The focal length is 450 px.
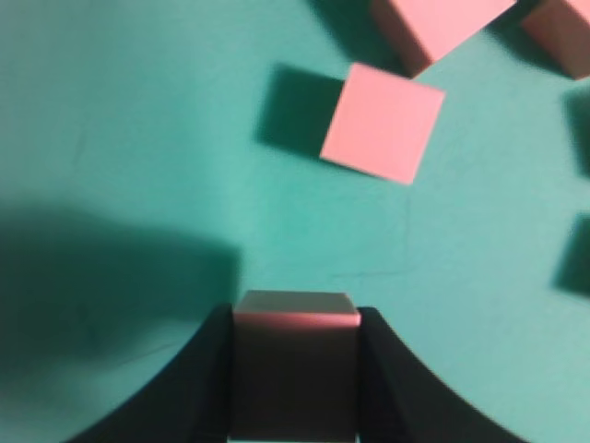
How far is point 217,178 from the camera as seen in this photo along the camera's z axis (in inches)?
6.84

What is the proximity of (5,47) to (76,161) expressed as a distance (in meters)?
0.051

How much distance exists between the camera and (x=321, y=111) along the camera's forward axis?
0.559 feet

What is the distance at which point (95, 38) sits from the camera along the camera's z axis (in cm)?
17.1

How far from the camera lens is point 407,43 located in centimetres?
15.1

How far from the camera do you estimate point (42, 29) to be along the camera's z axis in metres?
0.172

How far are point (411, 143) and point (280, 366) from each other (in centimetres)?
7.9

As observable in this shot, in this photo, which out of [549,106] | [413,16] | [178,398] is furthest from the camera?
[549,106]

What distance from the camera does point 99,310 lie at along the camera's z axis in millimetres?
180

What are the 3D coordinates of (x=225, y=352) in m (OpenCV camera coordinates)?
(-0.016, 0.032, 0.099)

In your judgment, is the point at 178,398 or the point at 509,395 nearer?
the point at 178,398

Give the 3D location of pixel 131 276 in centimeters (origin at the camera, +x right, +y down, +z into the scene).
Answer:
(-6.5, 2.8, 17.8)

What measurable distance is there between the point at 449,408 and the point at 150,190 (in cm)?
13.5

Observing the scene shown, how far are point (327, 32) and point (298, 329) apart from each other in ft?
0.373

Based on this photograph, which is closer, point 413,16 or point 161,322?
point 413,16

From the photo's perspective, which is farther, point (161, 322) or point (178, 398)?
point (161, 322)

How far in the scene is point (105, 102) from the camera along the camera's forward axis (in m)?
0.172

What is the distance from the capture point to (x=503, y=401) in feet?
0.584

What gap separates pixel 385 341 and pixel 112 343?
0.128 metres

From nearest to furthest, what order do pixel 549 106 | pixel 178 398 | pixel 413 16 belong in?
pixel 178 398, pixel 413 16, pixel 549 106

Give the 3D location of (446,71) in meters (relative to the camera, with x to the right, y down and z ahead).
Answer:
(0.056, -0.050, 0.170)

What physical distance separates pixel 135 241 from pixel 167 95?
0.057 m

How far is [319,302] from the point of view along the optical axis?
11.5 centimetres
